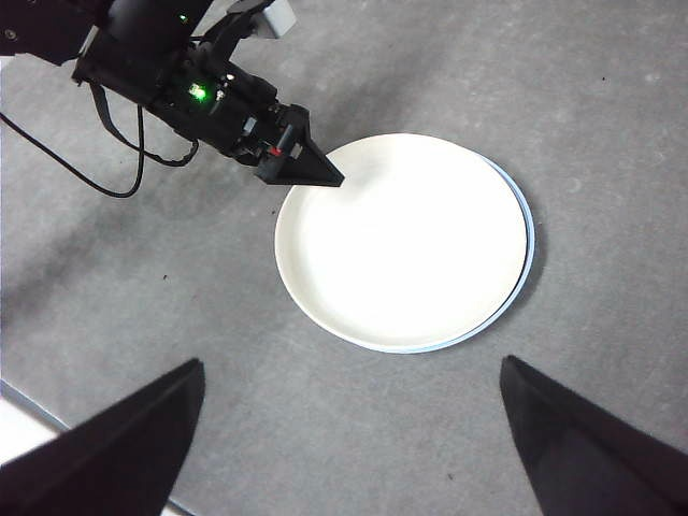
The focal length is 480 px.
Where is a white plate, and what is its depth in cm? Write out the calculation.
Position in the image: (404, 258)
Opposite edges: (287, 196), (519, 289)
Span in the image = √((519 − 287)² + (289 − 196)²) = 250 px
Real span ≈ 22.4 cm
Depth = focal length × real span ÷ span in the image = 480 × 22.4 ÷ 250 = 43.0 cm
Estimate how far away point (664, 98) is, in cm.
43.7
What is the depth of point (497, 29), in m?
0.525
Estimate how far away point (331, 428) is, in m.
0.368
